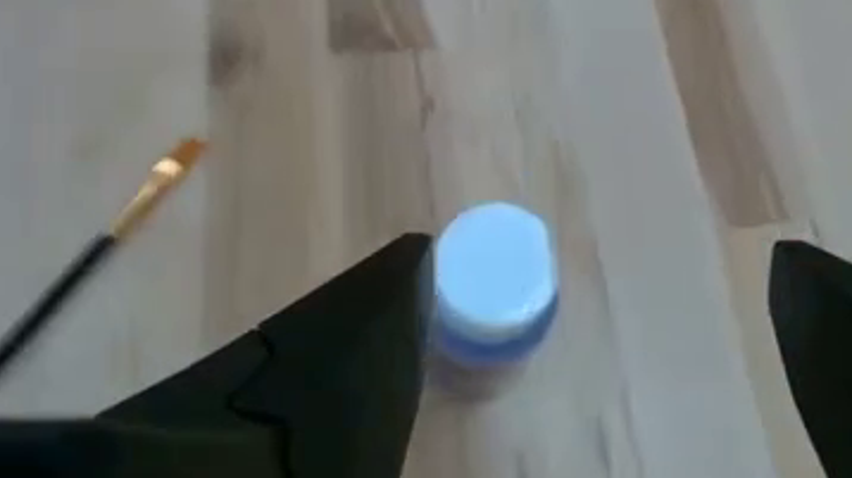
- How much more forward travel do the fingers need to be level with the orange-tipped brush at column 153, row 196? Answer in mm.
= 139
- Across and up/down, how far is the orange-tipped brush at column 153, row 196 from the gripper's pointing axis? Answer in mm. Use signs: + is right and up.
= [-139, -53]
